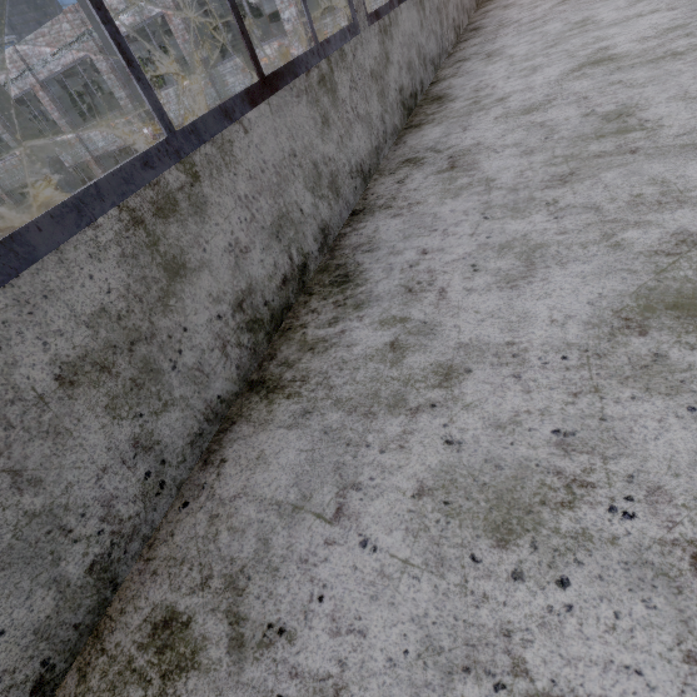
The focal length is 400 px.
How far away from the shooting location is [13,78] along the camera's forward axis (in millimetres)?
19058

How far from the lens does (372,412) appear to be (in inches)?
53.1

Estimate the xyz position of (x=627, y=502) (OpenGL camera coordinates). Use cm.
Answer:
(63, -35, -91)

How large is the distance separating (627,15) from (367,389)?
490 centimetres

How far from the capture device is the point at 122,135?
767 inches

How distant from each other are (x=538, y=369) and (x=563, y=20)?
215 inches

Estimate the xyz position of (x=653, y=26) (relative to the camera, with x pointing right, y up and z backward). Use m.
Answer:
(2.54, 2.67, -3.35)

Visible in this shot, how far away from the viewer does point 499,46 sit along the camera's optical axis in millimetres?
4755

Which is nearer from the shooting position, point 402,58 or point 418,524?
point 418,524

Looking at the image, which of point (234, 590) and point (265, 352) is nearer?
point (234, 590)

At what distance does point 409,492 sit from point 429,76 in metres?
4.99

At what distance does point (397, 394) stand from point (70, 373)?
963mm

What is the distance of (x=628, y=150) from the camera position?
2029 mm

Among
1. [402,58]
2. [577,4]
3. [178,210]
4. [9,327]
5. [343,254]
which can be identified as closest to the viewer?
[9,327]

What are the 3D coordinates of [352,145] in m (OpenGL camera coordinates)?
(0.03, 1.36, -2.69)

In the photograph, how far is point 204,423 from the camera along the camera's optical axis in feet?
4.88

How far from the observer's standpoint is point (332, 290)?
2005 mm

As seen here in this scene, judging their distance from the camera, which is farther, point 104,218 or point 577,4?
point 577,4

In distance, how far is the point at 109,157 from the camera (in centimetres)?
5199

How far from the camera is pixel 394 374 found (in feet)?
4.72

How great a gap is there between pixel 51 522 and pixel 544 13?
732 cm

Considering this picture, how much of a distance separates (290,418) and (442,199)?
5.29ft

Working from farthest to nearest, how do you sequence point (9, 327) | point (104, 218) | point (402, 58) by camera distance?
point (402, 58)
point (104, 218)
point (9, 327)
